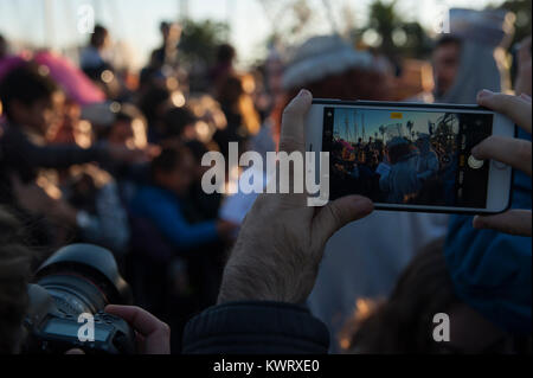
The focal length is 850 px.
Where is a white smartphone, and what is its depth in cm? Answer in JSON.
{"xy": [410, 154], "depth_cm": 65.0}
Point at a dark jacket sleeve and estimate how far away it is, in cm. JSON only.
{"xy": [256, 331], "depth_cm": 56.8}
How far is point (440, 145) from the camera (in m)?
0.653
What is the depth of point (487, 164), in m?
0.658
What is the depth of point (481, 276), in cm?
77.1
